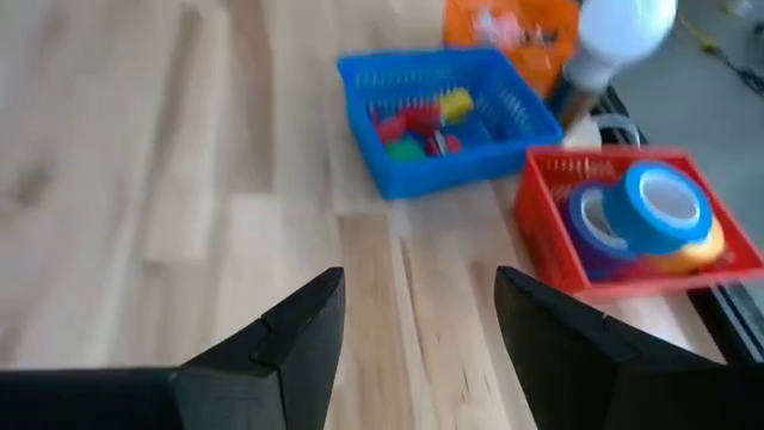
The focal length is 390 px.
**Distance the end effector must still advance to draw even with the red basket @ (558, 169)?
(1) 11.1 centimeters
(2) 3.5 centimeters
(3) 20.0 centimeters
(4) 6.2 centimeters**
(3) 20.0 centimeters

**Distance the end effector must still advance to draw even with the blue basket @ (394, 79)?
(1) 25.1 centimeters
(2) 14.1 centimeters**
(1) 25.1 centimeters

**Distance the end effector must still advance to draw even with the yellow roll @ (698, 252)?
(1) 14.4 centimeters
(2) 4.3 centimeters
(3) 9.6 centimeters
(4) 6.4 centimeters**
(1) 14.4 centimeters

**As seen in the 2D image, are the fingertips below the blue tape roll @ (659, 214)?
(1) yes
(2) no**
(1) yes

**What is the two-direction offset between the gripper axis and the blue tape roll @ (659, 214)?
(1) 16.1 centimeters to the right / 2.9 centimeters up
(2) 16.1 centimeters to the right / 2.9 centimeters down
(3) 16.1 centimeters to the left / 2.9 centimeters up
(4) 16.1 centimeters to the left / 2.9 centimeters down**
(2) 16.1 centimeters to the right / 2.9 centimeters down

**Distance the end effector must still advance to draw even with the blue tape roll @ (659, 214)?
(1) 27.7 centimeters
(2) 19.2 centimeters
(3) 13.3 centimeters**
(3) 13.3 centimeters

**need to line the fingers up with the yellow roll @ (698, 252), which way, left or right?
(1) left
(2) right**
(2) right

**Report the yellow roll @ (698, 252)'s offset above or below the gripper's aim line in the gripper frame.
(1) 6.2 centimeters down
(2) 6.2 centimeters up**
(1) 6.2 centimeters down

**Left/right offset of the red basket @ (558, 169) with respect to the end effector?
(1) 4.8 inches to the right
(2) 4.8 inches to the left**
(1) 4.8 inches to the right

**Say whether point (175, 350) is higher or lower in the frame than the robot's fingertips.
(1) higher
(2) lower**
(2) lower

